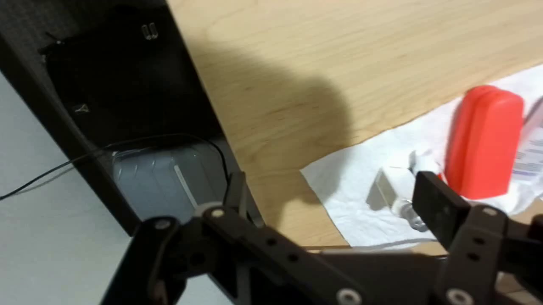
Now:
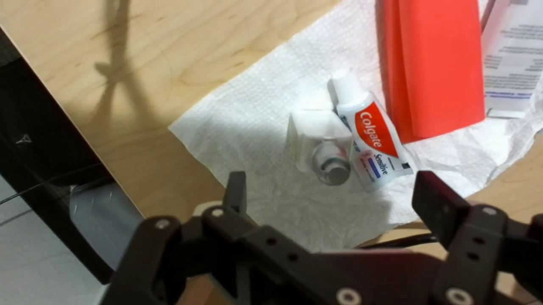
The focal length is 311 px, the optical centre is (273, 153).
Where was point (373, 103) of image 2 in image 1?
[440, 173]
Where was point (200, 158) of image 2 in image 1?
[315, 189]
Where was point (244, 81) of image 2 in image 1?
[358, 148]
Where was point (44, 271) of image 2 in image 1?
[85, 222]
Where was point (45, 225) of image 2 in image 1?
[84, 181]
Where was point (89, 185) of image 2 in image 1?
[133, 151]
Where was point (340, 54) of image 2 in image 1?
[423, 138]
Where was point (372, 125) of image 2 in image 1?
hidden
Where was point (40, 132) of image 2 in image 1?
[97, 104]
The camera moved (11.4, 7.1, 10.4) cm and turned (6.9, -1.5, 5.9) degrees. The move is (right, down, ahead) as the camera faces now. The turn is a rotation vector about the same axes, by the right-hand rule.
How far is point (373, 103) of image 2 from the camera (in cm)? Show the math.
Same point in image 1: (440, 173)
Lens distortion: small
Without the rotation = (440, 173) rotated by (-6.9, 1.5, -5.9) degrees = (456, 193)
Shift in y = 193 − 103 = 90 px
Pixels from centre = 193 − 153 = 40 px
Depth = (focal length × move down − pixels from centre × move ahead) / shift = (311 × 7.1 − 40 × 10.4) / 90 = (2208.1 − 416) / 90 = 1792.1 / 90 = 19.9 cm
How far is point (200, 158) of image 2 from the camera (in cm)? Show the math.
Same point in image 1: (315, 189)
Lens distortion: small
Without the rotation = (315, 189) rotated by (-6.9, 1.5, -5.9) degrees = (330, 223)
Shift in x = 330 − 200 = 130 px
Pixels from centre = 330 − 273 = 57 px
Depth = (focal length × move right − pixels from centre × move ahead) / shift = (311 × 11.4 − 57 × 10.4) / 130 = (3545.4 − 592.8) / 130 = 2952.6 / 130 = 22.7 cm
